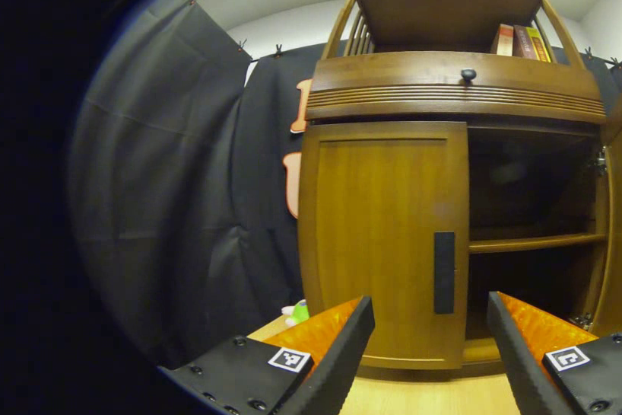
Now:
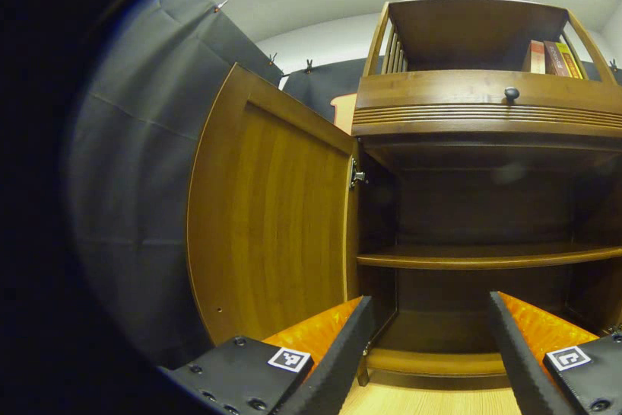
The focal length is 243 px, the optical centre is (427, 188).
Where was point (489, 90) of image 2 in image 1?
[446, 71]
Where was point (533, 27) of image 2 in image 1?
[504, 11]
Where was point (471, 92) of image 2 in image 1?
[428, 73]
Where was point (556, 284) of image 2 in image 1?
[522, 269]
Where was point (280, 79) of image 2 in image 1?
[249, 65]
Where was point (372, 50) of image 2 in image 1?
[334, 33]
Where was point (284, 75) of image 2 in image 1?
[252, 60]
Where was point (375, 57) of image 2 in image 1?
[336, 40]
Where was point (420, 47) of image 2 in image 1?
[388, 31]
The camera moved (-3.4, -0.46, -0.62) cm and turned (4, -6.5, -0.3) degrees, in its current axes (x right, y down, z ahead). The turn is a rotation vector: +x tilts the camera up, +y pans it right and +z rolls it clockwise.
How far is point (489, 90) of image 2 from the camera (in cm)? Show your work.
In image 1: (446, 71)
Lens distortion: too large to triangulate
Depth by eye ~ 40.6 cm
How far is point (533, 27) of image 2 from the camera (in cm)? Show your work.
In image 1: (504, 11)
Lens distortion: too large to triangulate
Depth by eye ~ 61.6 cm
